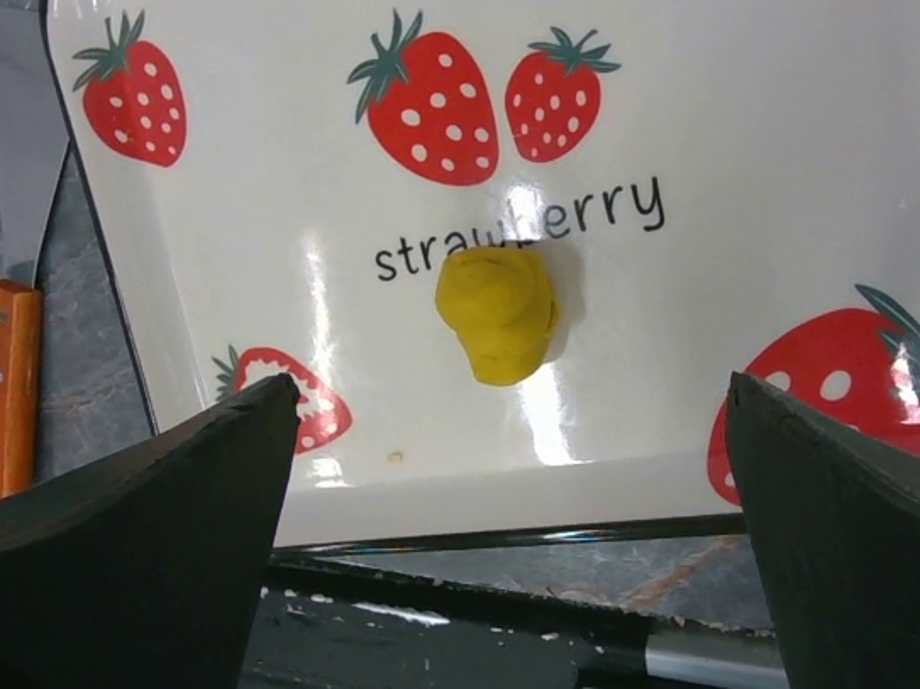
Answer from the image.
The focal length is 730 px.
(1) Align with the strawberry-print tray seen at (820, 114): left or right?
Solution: Right.
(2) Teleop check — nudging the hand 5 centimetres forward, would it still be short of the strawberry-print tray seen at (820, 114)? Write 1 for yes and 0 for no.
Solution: 1
